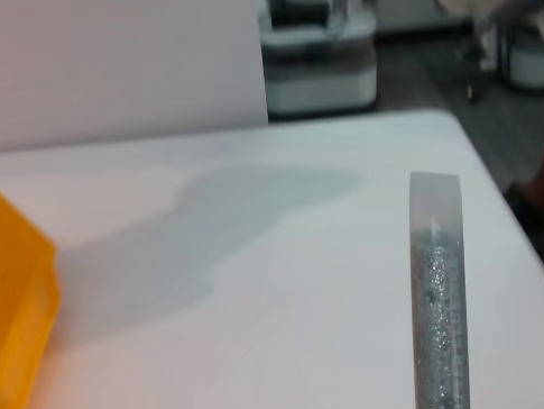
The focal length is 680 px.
depth from camera for the surface at (x=71, y=375)
Tell me briefly. The depth of the surface at (x=71, y=375) is 17.4 inches.
Need depth of the surface at (x=191, y=398) from the camera. Use a full sentence. The photo places the surface at (x=191, y=398) at a depth of 16.5 inches.
Range to the surface at (x=201, y=189)? Tell me briefly. The depth of the surface at (x=201, y=189) is 23.3 inches.
